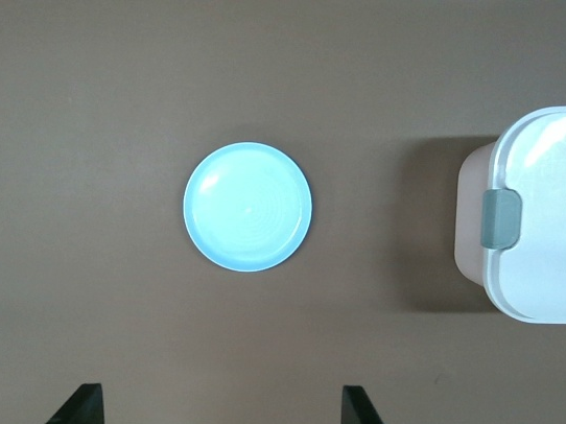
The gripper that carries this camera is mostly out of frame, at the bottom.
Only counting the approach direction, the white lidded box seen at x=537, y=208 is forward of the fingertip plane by 11.1 inches.
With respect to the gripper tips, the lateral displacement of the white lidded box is 12.8 inches right.
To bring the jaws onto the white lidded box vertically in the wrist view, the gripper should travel 3.5 inches up.
